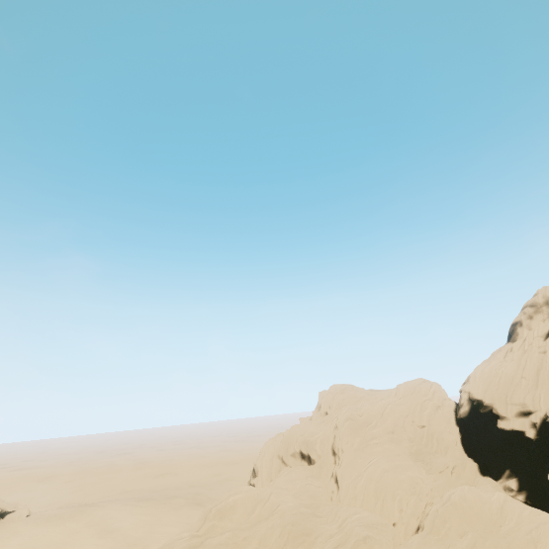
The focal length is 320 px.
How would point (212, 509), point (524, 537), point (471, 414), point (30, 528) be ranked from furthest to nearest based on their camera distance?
point (30, 528)
point (471, 414)
point (212, 509)
point (524, 537)

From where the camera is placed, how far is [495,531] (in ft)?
108

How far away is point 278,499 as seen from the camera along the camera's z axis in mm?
41671

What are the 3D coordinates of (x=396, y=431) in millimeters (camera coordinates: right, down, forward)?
(20323, 26468, 50598)

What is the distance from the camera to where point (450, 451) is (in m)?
47.2

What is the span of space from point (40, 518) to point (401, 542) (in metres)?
67.3

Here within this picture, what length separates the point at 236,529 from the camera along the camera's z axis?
3670 cm

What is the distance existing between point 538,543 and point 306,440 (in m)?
32.3

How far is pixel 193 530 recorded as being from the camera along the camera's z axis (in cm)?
3756

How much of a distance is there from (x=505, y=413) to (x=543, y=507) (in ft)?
35.1

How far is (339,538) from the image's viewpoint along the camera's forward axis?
33.7m

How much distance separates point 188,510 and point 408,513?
54.9 meters

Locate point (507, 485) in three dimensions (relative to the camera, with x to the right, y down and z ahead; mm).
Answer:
(31611, 28718, 40280)

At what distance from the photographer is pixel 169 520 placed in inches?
2559

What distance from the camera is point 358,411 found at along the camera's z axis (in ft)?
179

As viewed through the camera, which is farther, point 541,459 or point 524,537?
point 541,459

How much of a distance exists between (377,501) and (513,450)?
2049 centimetres

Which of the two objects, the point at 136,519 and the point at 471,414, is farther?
the point at 136,519

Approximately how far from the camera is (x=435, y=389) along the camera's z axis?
5553 centimetres

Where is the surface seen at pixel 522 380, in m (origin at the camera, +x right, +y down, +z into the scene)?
(35.15, 15.24, 42.82)

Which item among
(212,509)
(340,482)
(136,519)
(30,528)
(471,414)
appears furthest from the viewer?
(136,519)

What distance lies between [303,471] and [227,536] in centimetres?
1830

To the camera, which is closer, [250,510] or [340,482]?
[250,510]
